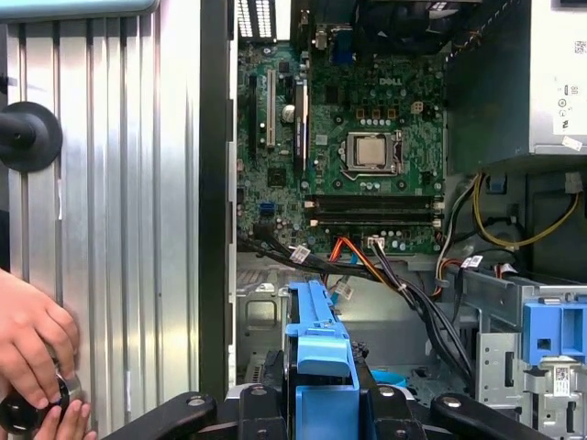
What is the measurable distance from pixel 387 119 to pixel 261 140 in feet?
0.482

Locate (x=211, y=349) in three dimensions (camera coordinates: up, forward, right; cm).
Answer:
(-9.2, 26.6, -6.0)

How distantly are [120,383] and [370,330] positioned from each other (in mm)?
313

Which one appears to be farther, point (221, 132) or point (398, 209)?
point (398, 209)

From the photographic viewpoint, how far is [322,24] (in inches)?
15.06

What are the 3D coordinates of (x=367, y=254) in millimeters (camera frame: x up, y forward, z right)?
(-34, 414, 84)

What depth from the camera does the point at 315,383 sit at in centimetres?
12.0

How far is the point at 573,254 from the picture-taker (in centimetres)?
36.4

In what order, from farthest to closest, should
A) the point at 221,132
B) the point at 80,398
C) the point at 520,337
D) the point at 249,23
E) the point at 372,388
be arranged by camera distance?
the point at 80,398 → the point at 249,23 → the point at 520,337 → the point at 221,132 → the point at 372,388

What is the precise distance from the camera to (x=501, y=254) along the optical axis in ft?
1.410

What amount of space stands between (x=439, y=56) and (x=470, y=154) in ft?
0.438

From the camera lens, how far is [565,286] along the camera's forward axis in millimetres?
280

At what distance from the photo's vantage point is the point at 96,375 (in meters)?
0.440

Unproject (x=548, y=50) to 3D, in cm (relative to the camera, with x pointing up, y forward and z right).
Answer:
(13.8, 28.6, 20.4)

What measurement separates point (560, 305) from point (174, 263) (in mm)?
387

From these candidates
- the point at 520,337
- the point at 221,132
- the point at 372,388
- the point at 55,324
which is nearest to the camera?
the point at 372,388

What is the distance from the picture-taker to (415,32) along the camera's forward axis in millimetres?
336

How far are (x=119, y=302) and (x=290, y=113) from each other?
1.002 feet

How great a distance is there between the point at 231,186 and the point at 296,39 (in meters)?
0.236

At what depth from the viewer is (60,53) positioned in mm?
432

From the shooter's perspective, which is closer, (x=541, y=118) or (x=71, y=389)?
(x=541, y=118)

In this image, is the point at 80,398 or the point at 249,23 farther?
the point at 80,398

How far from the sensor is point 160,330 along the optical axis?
0.440 meters
